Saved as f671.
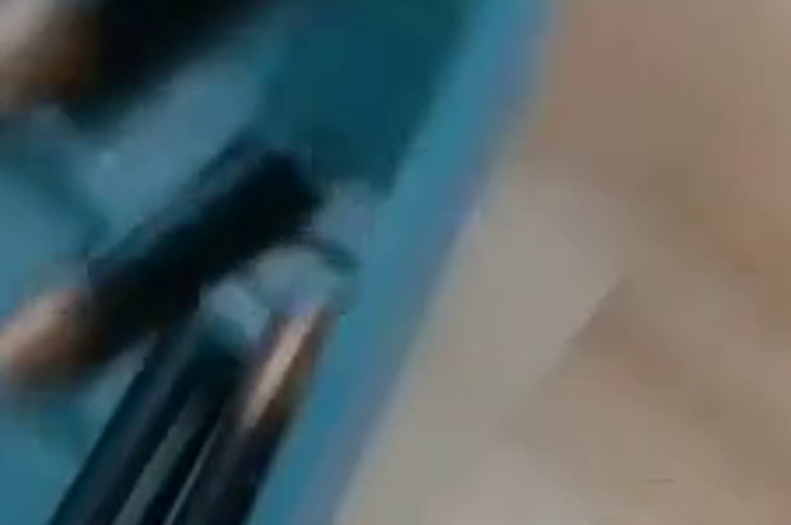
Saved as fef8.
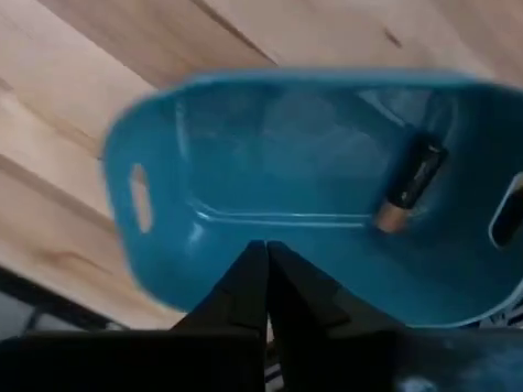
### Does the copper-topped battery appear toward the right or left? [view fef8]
Right

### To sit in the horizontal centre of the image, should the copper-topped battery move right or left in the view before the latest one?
Right

